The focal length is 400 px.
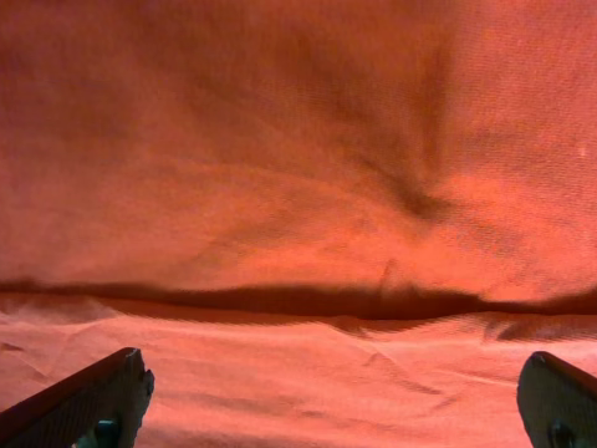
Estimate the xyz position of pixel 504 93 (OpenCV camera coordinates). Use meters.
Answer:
(0.060, -0.038, 0.112)

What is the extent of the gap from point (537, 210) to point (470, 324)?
0.141 feet

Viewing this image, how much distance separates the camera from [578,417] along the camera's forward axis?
0.229 ft

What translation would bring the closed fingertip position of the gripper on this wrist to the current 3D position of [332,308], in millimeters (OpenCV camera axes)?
(5, -3, 59)

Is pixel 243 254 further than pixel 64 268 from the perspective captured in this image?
No

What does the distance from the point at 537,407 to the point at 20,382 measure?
0.823ft

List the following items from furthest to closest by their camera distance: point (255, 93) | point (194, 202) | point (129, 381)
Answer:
point (194, 202) > point (255, 93) > point (129, 381)

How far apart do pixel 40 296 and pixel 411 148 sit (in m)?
0.179

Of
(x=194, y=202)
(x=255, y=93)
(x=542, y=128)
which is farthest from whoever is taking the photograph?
(x=194, y=202)

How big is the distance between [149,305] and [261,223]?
2.63 inches

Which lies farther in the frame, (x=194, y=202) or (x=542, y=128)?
(x=194, y=202)

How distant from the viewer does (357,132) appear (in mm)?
129

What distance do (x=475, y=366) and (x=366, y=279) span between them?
51 millimetres

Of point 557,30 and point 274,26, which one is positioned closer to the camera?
point 557,30

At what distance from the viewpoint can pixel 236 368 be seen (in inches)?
7.01

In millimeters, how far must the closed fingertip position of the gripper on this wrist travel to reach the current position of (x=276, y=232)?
66

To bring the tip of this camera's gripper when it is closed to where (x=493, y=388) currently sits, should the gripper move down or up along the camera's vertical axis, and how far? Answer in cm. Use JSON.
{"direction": "down", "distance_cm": 2.7}

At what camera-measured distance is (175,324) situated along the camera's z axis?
172mm

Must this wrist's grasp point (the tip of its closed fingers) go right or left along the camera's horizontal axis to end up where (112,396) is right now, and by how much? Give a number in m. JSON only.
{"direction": "left", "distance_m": 0.045}

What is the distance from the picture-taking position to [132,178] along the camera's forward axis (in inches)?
6.34

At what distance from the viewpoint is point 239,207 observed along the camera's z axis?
152 millimetres

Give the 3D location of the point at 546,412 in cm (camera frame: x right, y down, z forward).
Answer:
(5.2, 4.0, 8.0)

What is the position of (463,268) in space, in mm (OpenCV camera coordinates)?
(56, 15, 133)

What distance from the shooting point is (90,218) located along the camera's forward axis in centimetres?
17.4

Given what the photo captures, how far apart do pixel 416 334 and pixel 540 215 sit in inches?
2.20

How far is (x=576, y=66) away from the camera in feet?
0.343

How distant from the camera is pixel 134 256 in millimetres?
174
